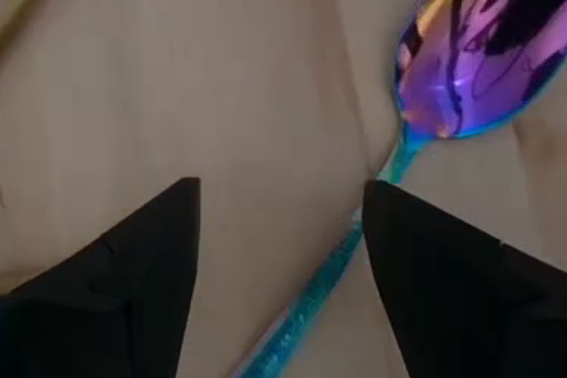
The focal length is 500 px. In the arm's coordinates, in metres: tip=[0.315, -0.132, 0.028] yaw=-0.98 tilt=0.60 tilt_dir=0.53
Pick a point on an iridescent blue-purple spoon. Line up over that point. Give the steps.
Iridescent blue-purple spoon: at (500, 25)
Going straight down, the gripper lands at: (273, 217)
Offset right in the image ≈ 0.059 m
Offset up in the image ≈ 0.051 m
Image right, in the arm's axes = (cos(yaw), sin(yaw)) = (cos(-0.98), sin(-0.98)) = (0.557, -0.830)
Image up, in the arm's axes = (-sin(yaw), cos(yaw)) = (0.830, 0.557)
Move = offset right · image right + offset up · image up = 0.059 · (0.557, -0.830) + 0.051 · (0.830, 0.557) = (0.075, -0.021) m
New position = tip + move = (0.315, -0.132) + (0.075, -0.021) = (0.390, -0.153) m
Distance to move = √(0.075² + (-0.021)²) = 0.078 m
Lined up before moving (within 0.02 m)? 0.078 ≥ 0.02, so no
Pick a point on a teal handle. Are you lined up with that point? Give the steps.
Teal handle: at (321, 290)
Going straight down, the gripper lands at: (273, 217)
Offset right in the image ≈ 0.014 m
Offset up in the image ≈ -0.020 m
Image right, in the arm's axes = (cos(yaw), sin(yaw)) = (cos(-0.98), sin(-0.98)) = (0.557, -0.830)
Image up, in the arm's axes = (-sin(yaw), cos(yaw)) = (0.830, 0.557)
Move = offset right · image right + offset up · image up = 0.014 · (0.557, -0.830) + (-0.020) · (0.830, 0.557) = (-0.009, -0.023) m
New position = tip + move = (0.315, -0.132) + (-0.009, -0.023) = (0.306, -0.155) m
Distance to move = √((-0.009)² + (-0.023)²) = 0.025 m
Lined up (within 0.02 m)? 0.025 ≥ 0.02, so no
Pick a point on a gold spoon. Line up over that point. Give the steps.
Gold spoon: at (6, 29)
Going straight down, the gripper lands at: (273, 217)
Offset right in the image ≈ -0.082 m
Offset up in the image ≈ 0.056 m
Image right, in the arm's axes = (cos(yaw), sin(yaw)) = (cos(-0.98), sin(-0.98)) = (0.557, -0.830)
Image up, in the arm's axes = (-sin(yaw), cos(yaw)) = (0.830, 0.557)
Move = offset right · image right + offset up · image up = -0.082 · (0.557, -0.830) + 0.056 · (0.830, 0.557) = (0.001, 0.099) m
New position = tip + move = (0.315, -0.132) + (0.001, 0.099) = (0.316, -0.033) m
Distance to move = √(0.001² + 0.099²) = 0.099 m
Lined up before moving (within 0.02 m)? 0.099 ≥ 0.02, so no
